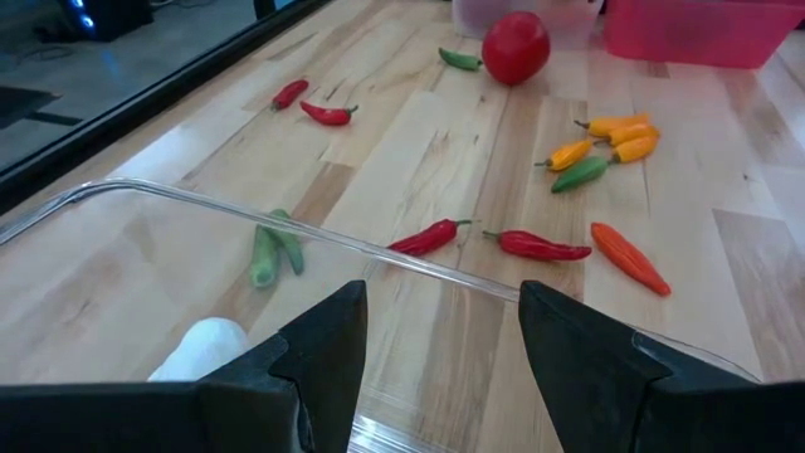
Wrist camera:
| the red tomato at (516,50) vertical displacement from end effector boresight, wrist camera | 0.086 meters up |
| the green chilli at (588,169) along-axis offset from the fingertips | 0.212 meters |
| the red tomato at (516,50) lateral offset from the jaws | 0.098 meters right |
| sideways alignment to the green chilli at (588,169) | 0.128 meters right |
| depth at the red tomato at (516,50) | 0.407 meters |
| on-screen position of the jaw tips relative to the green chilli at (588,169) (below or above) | below |
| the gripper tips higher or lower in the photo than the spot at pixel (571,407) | higher |
